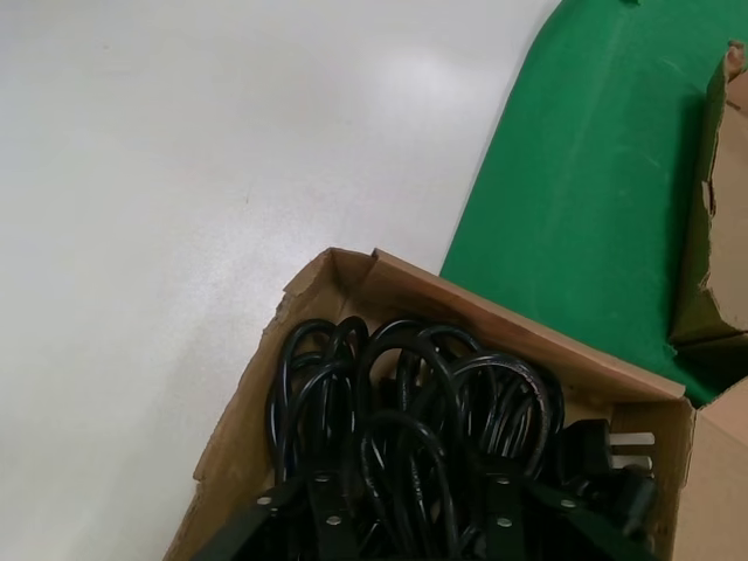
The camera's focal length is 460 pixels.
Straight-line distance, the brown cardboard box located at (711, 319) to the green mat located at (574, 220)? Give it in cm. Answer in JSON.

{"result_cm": 10.1}

